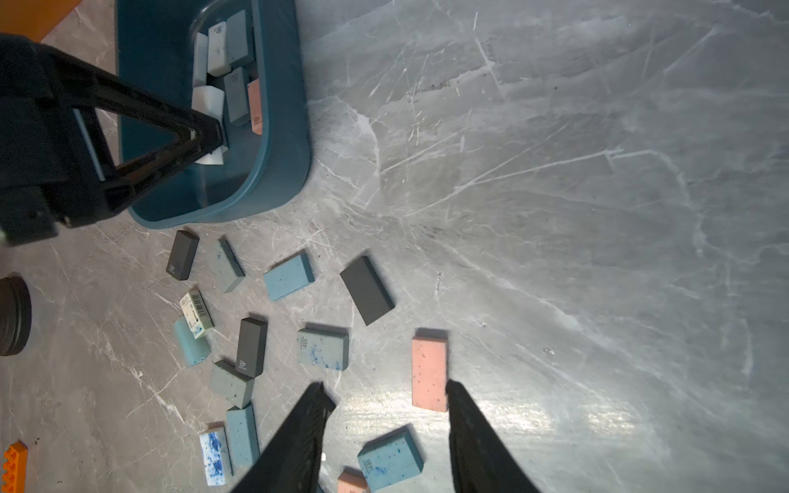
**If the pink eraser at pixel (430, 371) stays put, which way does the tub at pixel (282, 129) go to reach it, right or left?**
right

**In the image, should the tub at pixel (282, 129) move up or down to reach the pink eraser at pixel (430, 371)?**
down

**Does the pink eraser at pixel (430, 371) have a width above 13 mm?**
Yes.

